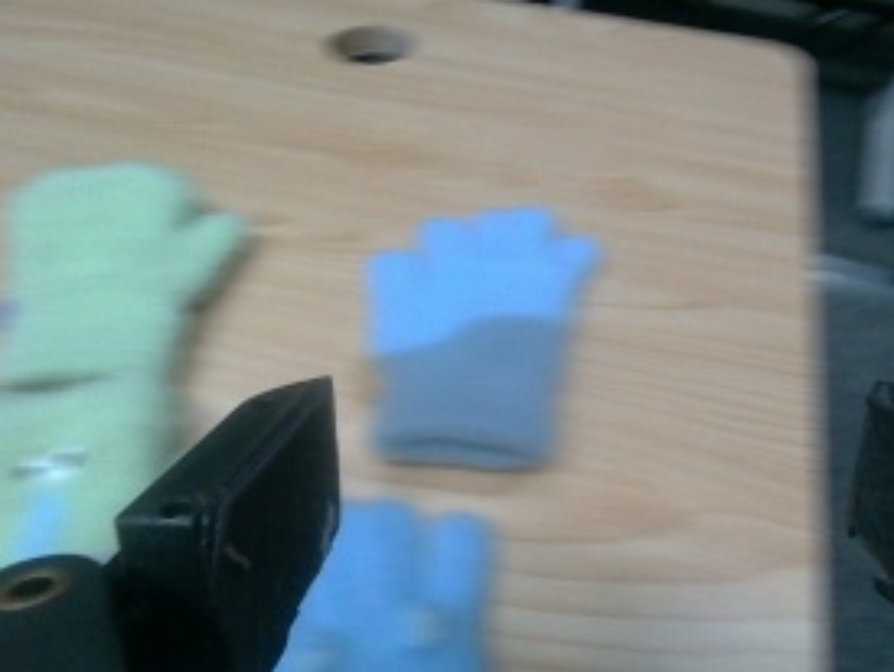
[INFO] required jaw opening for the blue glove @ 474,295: 70 mm
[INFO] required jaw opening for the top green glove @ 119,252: 71 mm
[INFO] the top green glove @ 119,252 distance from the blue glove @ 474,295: 130 mm
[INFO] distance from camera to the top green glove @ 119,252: 256 mm
